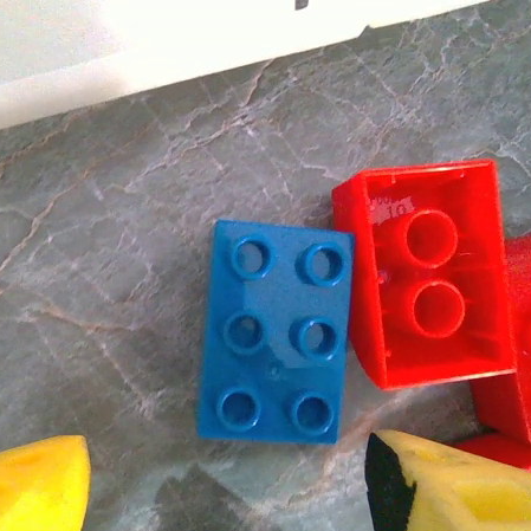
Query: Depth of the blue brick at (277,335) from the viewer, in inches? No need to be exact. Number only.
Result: 4
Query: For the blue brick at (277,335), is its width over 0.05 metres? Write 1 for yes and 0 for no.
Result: 0
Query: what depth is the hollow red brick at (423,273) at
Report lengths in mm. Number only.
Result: 104
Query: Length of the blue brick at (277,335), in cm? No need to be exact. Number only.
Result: 5
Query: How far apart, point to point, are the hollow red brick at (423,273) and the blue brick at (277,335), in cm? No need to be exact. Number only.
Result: 4
